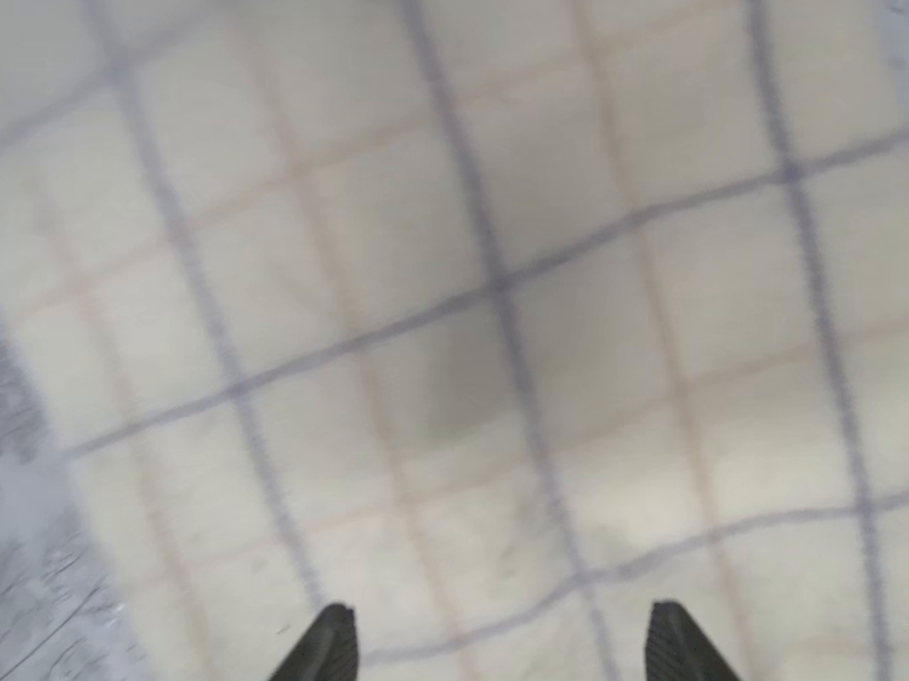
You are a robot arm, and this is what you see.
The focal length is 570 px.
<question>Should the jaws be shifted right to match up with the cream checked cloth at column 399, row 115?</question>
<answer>No</answer>
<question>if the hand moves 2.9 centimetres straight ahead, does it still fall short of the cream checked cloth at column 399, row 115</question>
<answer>Yes</answer>
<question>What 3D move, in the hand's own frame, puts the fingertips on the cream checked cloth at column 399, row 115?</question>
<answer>2.3 centimetres to the left / 6.7 centimetres up / 6.5 centimetres forward</answer>
